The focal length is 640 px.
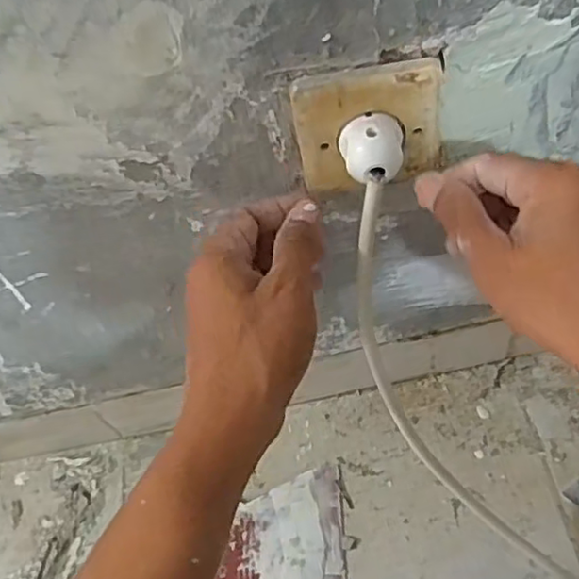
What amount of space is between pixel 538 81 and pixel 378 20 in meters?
0.11

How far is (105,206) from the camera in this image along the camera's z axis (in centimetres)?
39.7

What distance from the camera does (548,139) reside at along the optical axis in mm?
385

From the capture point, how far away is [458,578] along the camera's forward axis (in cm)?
54.2

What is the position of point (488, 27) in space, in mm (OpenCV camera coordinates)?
(102, -133, 320)

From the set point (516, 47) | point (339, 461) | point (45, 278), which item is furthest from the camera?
point (339, 461)

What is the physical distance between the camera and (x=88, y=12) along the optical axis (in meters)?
0.29

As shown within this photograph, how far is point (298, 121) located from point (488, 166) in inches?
4.02

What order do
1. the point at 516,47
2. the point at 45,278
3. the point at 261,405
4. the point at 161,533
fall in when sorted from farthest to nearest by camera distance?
the point at 45,278 > the point at 516,47 > the point at 261,405 > the point at 161,533

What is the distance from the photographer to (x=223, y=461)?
0.936ft

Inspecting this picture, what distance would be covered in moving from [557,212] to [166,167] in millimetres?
217

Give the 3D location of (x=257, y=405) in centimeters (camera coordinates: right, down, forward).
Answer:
(-1.4, 5.3, 29.5)

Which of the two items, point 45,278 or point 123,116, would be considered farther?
point 45,278

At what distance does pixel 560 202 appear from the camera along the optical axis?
0.911 feet

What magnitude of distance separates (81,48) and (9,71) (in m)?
0.04

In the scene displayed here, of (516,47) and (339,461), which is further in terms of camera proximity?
(339,461)

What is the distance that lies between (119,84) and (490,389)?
1.540 ft

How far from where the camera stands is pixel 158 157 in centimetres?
36.7

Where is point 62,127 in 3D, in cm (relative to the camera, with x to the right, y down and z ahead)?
(-11.7, -8.4, 34.5)

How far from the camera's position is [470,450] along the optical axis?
0.60 m

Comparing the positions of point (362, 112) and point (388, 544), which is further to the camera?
point (388, 544)

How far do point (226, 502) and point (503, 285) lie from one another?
6.35 inches

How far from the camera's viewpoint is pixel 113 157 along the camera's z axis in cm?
36.4
